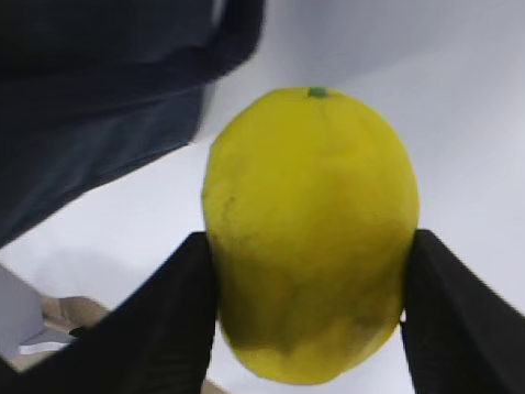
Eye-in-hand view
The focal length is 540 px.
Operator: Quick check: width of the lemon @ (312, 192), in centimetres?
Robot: 4.3
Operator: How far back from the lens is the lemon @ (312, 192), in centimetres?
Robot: 10.3
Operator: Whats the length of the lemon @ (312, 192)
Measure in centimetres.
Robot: 6.2
